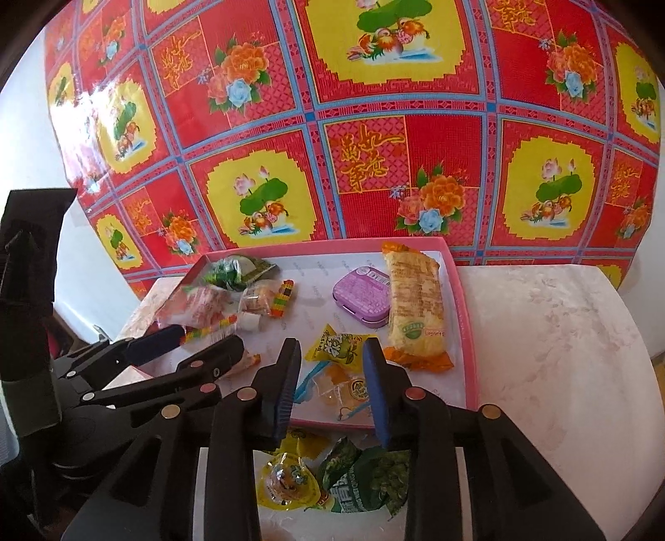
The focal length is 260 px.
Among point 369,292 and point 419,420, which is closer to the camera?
point 419,420

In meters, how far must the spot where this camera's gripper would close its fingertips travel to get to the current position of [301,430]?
0.057

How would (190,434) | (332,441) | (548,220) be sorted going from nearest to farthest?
(190,434)
(332,441)
(548,220)

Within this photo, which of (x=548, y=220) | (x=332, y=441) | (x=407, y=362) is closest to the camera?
(x=332, y=441)

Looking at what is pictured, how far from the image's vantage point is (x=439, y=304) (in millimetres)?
171

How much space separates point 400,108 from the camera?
16.1 cm

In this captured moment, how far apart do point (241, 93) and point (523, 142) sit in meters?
0.243

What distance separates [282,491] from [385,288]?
6.62 inches

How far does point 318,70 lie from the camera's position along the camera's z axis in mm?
148

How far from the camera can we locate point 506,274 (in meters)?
0.214

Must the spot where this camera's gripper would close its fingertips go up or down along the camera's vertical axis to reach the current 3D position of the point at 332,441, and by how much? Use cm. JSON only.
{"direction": "down", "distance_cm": 5.9}

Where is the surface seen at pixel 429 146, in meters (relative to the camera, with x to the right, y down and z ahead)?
(0.078, -0.107, 0.177)

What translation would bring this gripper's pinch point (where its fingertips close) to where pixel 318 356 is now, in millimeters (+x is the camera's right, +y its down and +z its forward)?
(-12, 18, 47)

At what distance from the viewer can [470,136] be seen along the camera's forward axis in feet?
0.527

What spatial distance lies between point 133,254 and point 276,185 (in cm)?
29.4

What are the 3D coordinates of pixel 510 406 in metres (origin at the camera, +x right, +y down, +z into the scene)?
(0.119, 0.086, 0.126)

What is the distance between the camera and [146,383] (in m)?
0.086

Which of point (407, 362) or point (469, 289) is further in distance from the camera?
point (469, 289)

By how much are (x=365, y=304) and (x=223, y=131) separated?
0.658 feet

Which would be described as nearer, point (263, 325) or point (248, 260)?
point (263, 325)

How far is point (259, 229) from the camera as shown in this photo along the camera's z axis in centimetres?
26.2

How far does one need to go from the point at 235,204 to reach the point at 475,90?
0.248 meters

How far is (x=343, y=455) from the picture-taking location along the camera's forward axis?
108 millimetres

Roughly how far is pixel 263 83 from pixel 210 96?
0.054m

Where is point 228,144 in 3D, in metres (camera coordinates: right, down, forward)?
(-0.098, -0.125, 0.200)

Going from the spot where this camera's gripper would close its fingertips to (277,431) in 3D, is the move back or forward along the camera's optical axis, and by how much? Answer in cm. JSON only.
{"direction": "back", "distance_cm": 6.3}

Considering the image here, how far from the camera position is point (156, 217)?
0.267 metres
